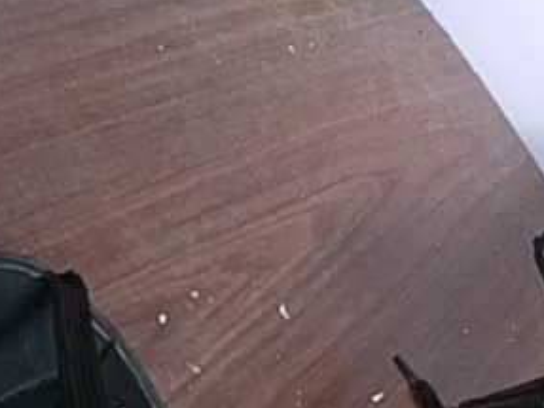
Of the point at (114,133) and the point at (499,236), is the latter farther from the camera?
yes
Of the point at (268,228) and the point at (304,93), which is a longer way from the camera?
the point at (304,93)
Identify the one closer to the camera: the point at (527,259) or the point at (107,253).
the point at (107,253)
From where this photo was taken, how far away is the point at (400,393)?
32.9 cm
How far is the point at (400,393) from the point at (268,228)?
11.4 cm
